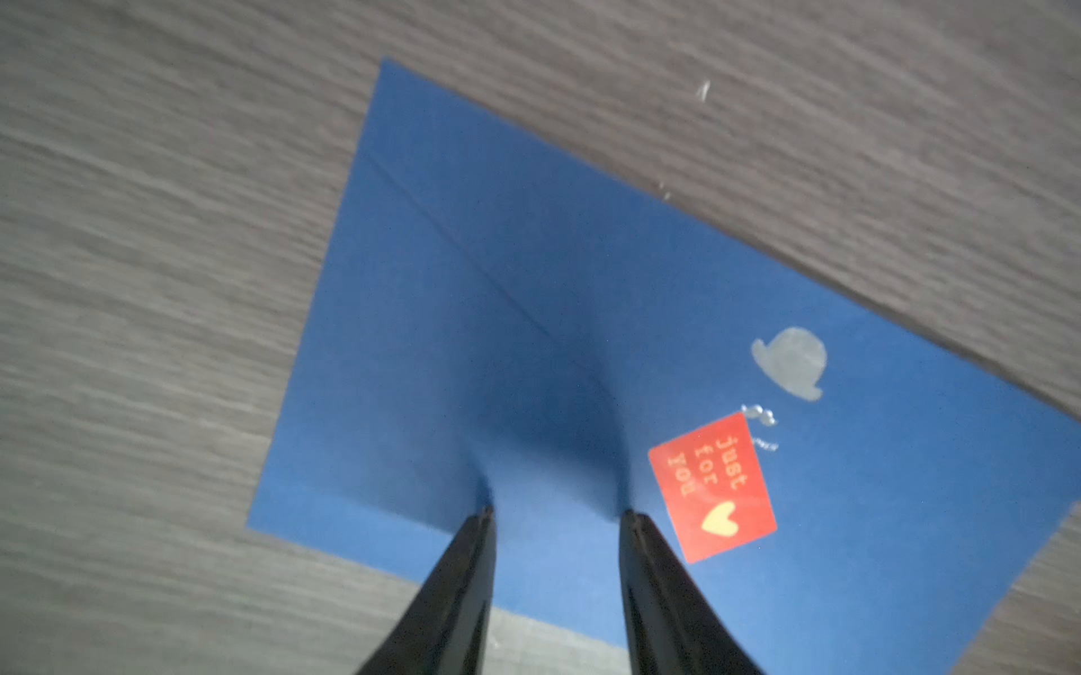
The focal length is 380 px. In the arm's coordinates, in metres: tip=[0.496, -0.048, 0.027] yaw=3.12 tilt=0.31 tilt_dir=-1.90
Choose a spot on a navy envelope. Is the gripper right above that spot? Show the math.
Navy envelope: at (468, 280)
Spot straight below the gripper: (545, 522)
Gap right in the picture: about -0.017 m
Gap up in the picture: about 0.062 m
Picture right, in the arm's axes = (cos(yaw), sin(yaw)) = (cos(3.12), sin(3.12)) = (-1.000, 0.022)
Picture up, in the arm's axes = (-sin(yaw), cos(yaw)) = (-0.022, -1.000)
Move = gap right * picture right + gap up * picture up = -0.017 * (-1.000, 0.022) + 0.062 * (-0.022, -1.000) = (0.016, -0.062) m
New position = tip + move = (0.496, -0.048) + (0.016, -0.062) = (0.512, -0.110) m
Length of the move = sqrt(0.016^2 + (-0.062)^2) = 0.064 m
Lined up (within 0.02 m)? 0.064 >= 0.02, so no
